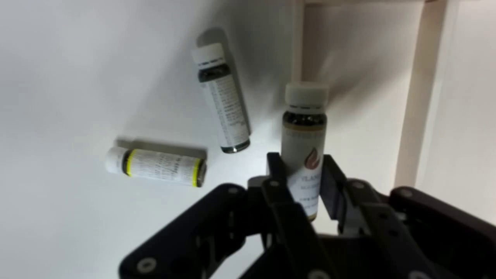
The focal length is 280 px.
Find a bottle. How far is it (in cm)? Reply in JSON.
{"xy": [304, 142], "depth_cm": 15.3}
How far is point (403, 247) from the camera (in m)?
0.08
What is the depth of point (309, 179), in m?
0.16
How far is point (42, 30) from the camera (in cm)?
21.6
